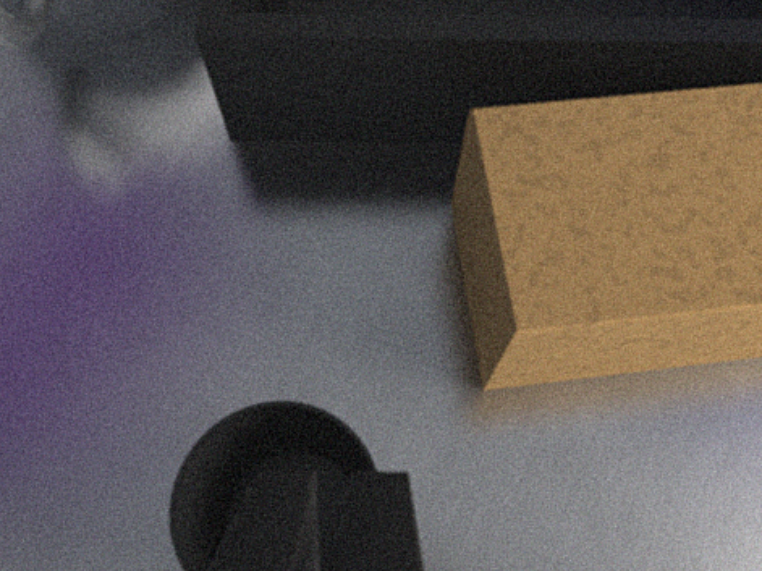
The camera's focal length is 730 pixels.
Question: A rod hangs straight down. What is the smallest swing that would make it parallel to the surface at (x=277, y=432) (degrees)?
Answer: 9 degrees

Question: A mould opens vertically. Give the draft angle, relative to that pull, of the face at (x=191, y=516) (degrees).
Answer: 5 degrees

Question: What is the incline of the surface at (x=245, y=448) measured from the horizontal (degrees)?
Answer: 80 degrees

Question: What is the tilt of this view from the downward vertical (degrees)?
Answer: 22 degrees

